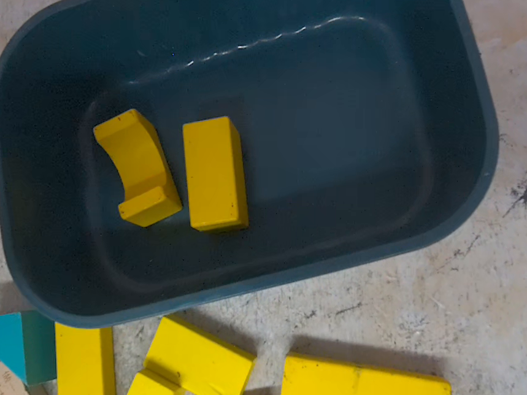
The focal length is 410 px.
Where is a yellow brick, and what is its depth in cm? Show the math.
Position in the image: (205, 365)
Edge pixels: (153, 341), (245, 385)
Size in pixels = sqrt((245 - 153)^2 + (385 - 341)^2) = 102 px
Real size: about 6.0 cm
Depth = focal length * real size / size in pixels = 410 * 6.0 / 102 = 24.1 cm
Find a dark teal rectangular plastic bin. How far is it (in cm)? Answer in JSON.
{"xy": [303, 32], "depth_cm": 26.7}
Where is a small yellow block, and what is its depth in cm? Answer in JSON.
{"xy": [340, 392], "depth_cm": 22.8}
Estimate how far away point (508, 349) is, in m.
0.235
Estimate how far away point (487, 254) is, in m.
0.242
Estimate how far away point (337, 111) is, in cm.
25.9
